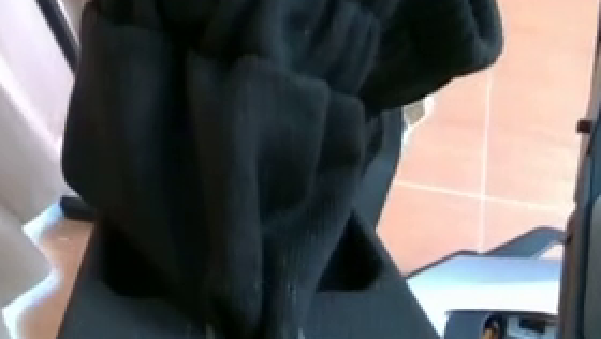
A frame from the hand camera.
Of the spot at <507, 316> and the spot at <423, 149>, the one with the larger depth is the spot at <423, 149>.
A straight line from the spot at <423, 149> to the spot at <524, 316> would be 0.490 m long.
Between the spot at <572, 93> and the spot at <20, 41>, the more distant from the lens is the spot at <572, 93>.
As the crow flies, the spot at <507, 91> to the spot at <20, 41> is 0.995 m.
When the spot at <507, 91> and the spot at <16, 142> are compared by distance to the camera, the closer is the spot at <16, 142>.
